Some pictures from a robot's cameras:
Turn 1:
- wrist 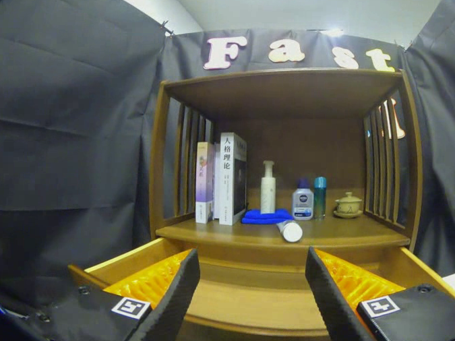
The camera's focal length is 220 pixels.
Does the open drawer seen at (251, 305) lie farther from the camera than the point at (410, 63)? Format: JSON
{"estimate": false}
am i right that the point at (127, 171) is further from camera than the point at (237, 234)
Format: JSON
{"estimate": true}
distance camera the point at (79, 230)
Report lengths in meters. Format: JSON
{"estimate_m": 0.755}
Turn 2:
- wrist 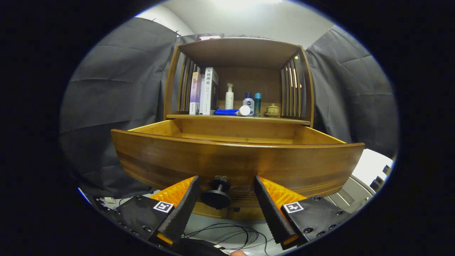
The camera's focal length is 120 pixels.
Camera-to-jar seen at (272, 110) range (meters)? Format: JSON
{"estimate_m": 0.592}
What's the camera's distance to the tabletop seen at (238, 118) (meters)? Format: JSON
{"estimate_m": 0.371}
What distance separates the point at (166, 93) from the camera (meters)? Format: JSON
{"estimate_m": 0.377}
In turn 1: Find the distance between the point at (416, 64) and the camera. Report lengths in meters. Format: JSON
{"estimate_m": 0.989}
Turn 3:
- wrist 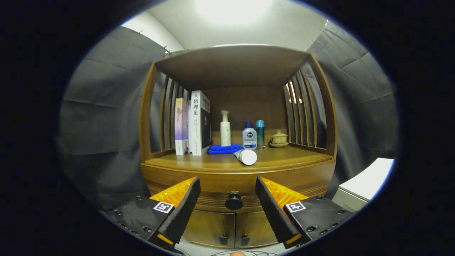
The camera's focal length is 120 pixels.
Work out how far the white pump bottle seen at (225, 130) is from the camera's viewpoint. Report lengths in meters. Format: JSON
{"estimate_m": 0.482}
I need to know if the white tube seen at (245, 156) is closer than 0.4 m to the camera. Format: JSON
{"estimate": true}
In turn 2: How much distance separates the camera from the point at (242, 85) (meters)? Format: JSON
{"estimate_m": 0.672}
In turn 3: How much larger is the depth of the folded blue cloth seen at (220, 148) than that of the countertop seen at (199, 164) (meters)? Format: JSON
{"estimate_m": 0.144}
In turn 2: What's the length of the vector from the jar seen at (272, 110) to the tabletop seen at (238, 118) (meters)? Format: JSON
{"estimate_m": 0.313}
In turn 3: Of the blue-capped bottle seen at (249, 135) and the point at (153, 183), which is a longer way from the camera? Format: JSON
{"estimate": "blue-capped bottle seen at (249, 135)"}
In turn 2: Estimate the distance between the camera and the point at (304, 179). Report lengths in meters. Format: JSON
{"estimate_m": 0.138}
